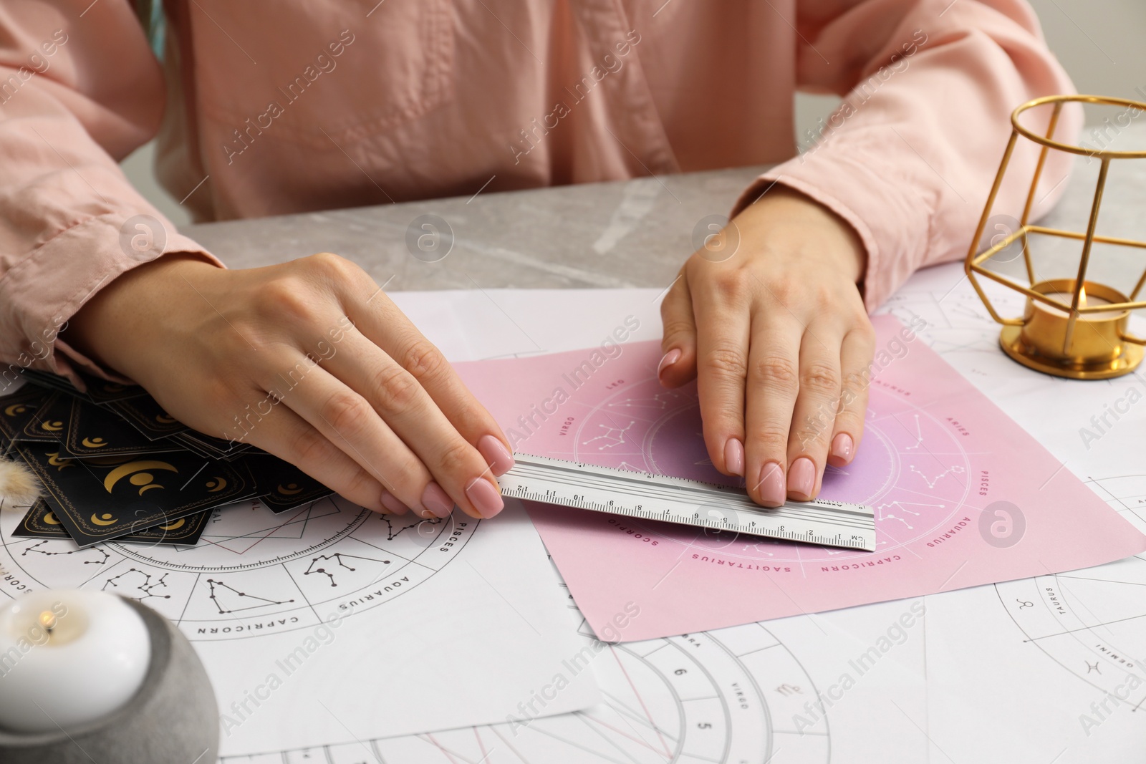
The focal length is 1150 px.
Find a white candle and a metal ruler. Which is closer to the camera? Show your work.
White candle: pixel (1081, 303), depth ≈ 54.3 cm
Metal ruler: pixel (687, 502), depth ≈ 45.4 cm
Comparison: 45.4 < 54.3
Closer: metal ruler
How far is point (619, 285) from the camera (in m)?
0.628
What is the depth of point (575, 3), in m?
0.706
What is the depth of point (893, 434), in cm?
50.1
